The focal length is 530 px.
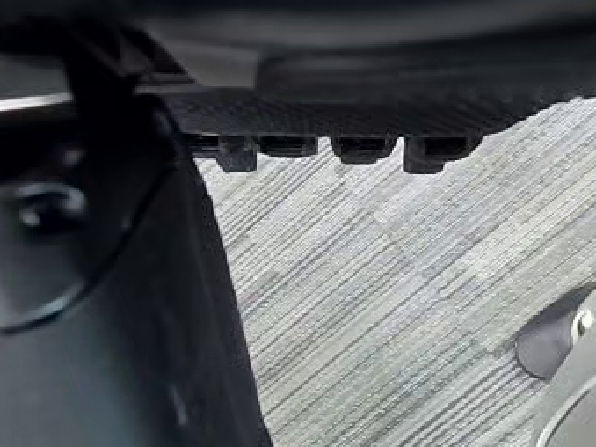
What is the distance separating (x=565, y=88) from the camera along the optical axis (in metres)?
0.068

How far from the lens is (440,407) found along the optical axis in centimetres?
55.6

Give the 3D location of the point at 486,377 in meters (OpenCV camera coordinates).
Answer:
(0.201, 0.164, 0.551)

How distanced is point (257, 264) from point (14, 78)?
61.1cm

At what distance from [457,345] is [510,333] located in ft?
0.183

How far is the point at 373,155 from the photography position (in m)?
0.102

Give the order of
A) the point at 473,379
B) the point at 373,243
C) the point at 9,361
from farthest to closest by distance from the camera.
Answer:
the point at 373,243
the point at 473,379
the point at 9,361

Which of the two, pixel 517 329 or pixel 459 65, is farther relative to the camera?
pixel 517 329

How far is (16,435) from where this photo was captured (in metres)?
0.043

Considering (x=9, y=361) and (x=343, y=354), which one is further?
(x=343, y=354)

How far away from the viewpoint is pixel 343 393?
1.932ft

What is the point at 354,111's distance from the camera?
0.074 meters

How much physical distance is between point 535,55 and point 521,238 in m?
0.560

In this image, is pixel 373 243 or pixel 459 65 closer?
pixel 459 65

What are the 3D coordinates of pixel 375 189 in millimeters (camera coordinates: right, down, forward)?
(93, -40, 635)

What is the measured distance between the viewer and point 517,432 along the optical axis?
1.737 feet

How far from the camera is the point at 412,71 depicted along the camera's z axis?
6.0cm

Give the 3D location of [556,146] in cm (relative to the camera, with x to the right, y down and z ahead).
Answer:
(28.4, -8.2, 58.6)

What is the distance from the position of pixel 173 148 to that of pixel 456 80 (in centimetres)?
3.4

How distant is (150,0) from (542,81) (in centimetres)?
4.5

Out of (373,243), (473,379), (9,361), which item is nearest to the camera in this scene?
(9,361)

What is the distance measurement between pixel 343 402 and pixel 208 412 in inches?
22.30

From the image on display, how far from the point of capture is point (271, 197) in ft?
2.205
